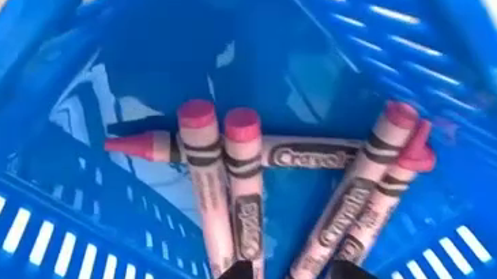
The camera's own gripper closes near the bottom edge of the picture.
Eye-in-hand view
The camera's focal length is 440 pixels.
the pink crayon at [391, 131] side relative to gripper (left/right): Right
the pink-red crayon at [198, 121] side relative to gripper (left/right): Left
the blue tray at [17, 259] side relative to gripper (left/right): Left
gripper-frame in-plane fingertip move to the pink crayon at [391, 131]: Right: 2.3 centimeters, up: 3.3 centimeters
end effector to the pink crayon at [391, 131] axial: 1.3 centimeters
